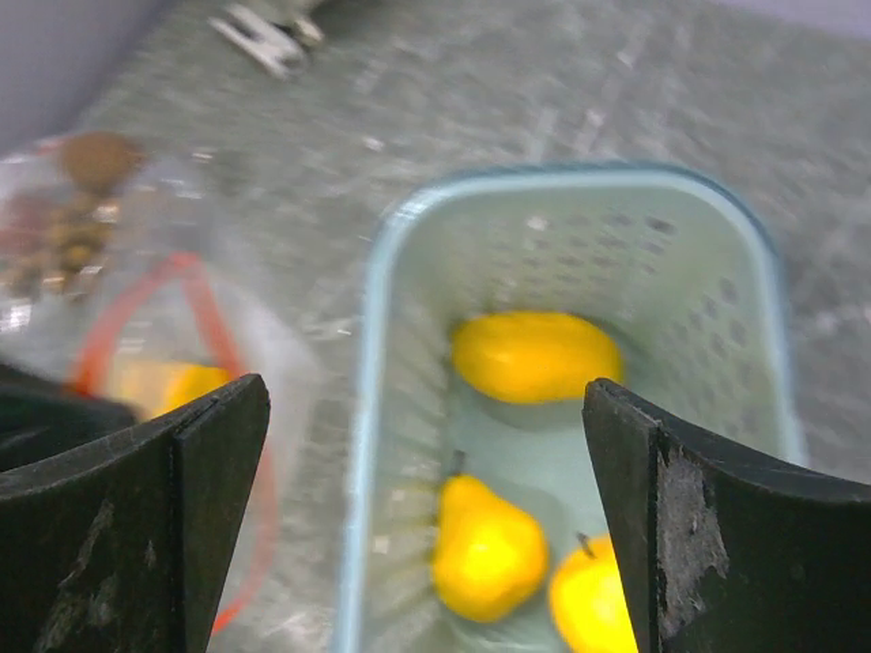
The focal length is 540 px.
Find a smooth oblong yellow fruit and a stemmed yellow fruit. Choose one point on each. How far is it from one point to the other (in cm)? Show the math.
Smooth oblong yellow fruit: at (519, 357), depth ≈ 36.2 cm
Stemmed yellow fruit: at (491, 547), depth ≈ 32.1 cm
Gap in the image plane ≈ 11.4 cm
Depth gap = 36.2 - 32.1 = 4.1 cm
Total distance = √(gap in the image plane² + depth gap²) = √(11.4² + 4.1²) = 12.1 cm
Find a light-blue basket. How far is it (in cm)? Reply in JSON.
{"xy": [645, 250], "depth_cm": 31.3}
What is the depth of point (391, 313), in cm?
27.5
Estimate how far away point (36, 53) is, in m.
0.539
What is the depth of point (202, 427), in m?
0.109
